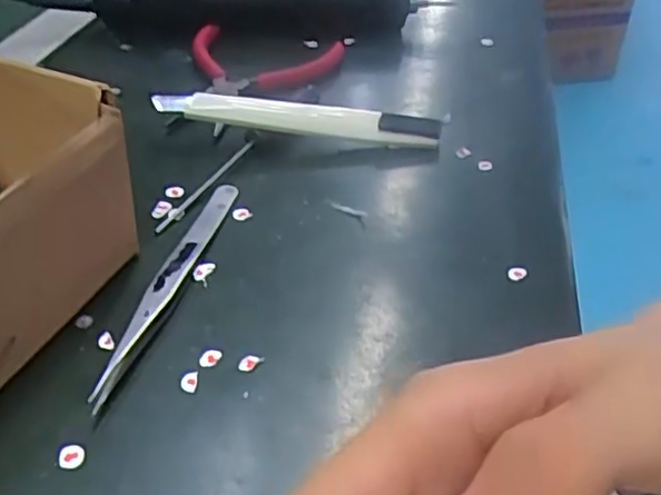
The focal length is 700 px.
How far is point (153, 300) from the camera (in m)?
0.265
